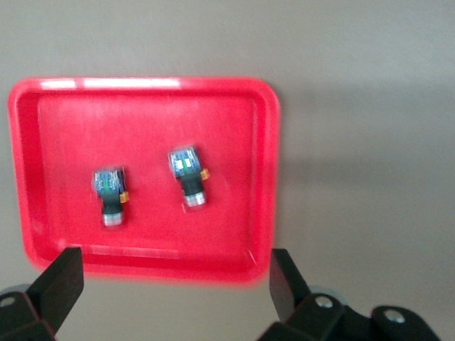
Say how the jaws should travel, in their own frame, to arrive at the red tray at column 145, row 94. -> left: 55 mm, up: 108 mm and forward: 248 mm
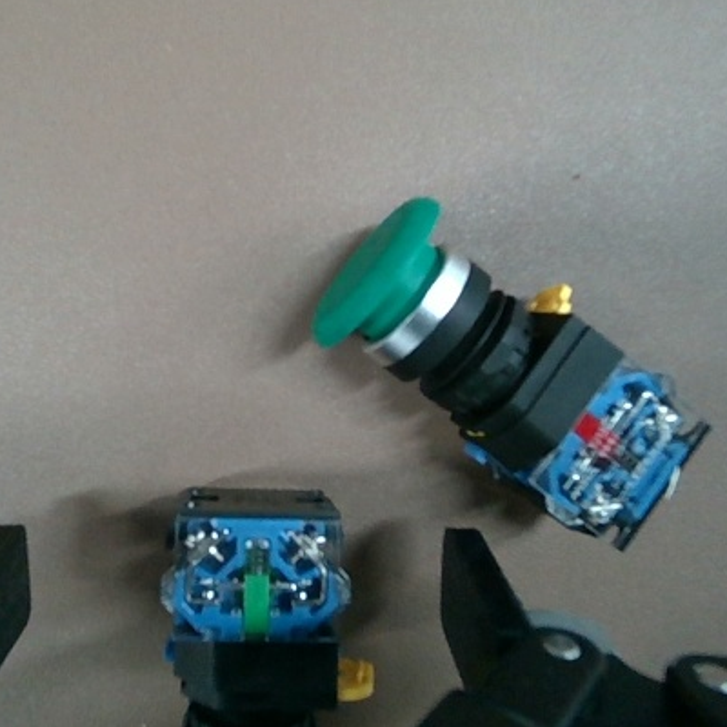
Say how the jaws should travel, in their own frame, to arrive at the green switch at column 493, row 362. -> right: 52 mm, up: 53 mm and back: 21 mm
